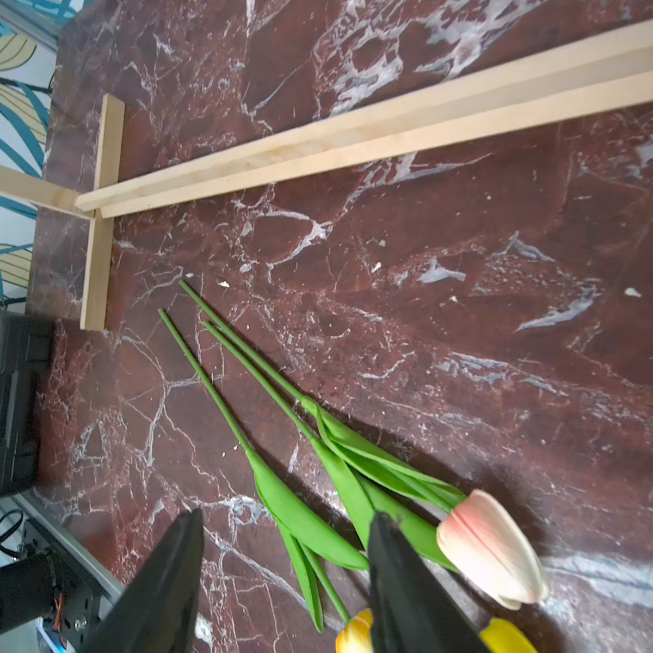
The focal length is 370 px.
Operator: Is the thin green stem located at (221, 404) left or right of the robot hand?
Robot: left
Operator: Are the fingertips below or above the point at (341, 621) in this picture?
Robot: above
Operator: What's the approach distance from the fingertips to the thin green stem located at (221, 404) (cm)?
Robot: 18.9 cm
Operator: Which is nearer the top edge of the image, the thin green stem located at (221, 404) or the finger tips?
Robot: the thin green stem located at (221, 404)
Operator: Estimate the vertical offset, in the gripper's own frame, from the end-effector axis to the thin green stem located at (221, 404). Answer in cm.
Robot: down 11.1 cm
